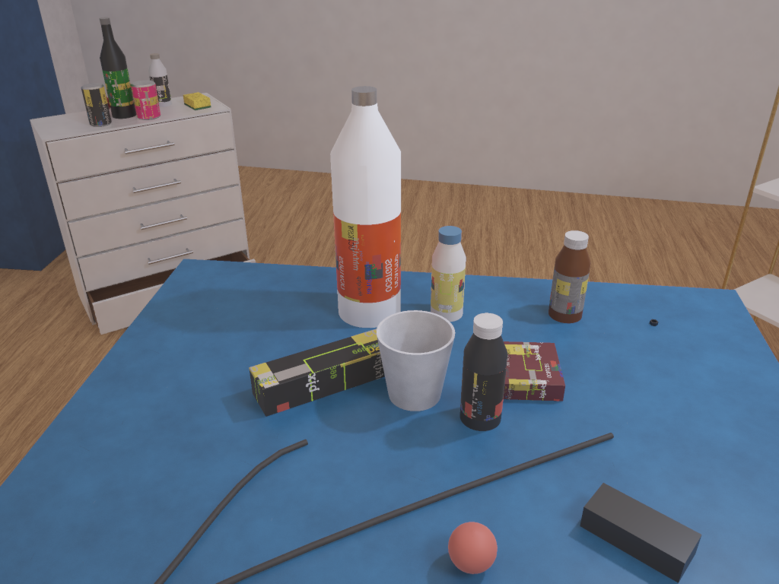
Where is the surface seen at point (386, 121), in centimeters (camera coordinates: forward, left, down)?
(340.7, 1.7, -84.3)

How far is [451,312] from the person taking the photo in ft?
3.101

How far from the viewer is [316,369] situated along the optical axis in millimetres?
797

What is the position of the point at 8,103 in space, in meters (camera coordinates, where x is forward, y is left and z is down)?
(2.477, 1.366, -0.676)

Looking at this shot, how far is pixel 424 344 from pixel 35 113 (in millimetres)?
2398

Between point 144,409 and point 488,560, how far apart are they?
1.422 ft

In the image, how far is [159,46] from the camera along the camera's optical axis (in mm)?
3477

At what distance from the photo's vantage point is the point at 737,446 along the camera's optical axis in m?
0.741

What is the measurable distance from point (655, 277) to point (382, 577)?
231.4 cm

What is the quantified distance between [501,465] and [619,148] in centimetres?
280.9

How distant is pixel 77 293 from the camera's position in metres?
2.578

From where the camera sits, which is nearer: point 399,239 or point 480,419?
point 480,419

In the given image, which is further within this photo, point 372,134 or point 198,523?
point 372,134

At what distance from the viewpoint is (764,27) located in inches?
111.84

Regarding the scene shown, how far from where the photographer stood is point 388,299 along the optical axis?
0.928m

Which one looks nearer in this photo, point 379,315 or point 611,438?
point 611,438

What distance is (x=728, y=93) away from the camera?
2997 millimetres
